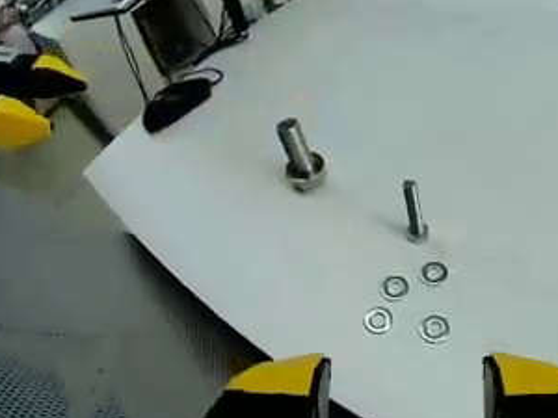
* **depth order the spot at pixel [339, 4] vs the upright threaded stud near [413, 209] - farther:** The spot at pixel [339, 4]
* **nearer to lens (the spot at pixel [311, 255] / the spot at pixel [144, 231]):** The spot at pixel [311, 255]
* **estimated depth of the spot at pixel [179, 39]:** 2364 mm
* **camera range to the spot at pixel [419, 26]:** 481 mm
